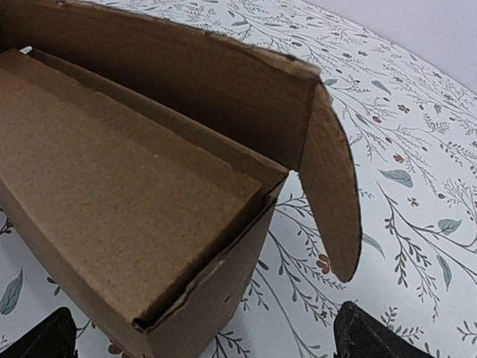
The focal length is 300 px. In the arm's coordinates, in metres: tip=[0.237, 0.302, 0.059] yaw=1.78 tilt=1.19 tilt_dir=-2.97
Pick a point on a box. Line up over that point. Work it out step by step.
Box: at (137, 145)
Where the gripper would land: (204, 326)
Offset right in the picture ≈ -0.023 m
Offset up in the picture ≈ 0.040 m
Picture right, in the arm's axes = (cos(yaw), sin(yaw)) = (cos(1.78), sin(1.78)) = (-0.208, 0.978)
Picture up, in the arm's axes = (-sin(yaw), cos(yaw)) = (-0.978, -0.208)
Move = offset right × picture right + offset up × picture up = -0.023 × (-0.208, 0.978) + 0.040 × (-0.978, -0.208) = (-0.034, -0.031) m
New position = tip + move = (0.237, 0.302) + (-0.034, -0.031) = (0.203, 0.271) m
Distance to move = √((-0.034)² + (-0.031)²) = 0.046 m
Already lined up (within 0.02 m)? 0.046 ≥ 0.02, so no
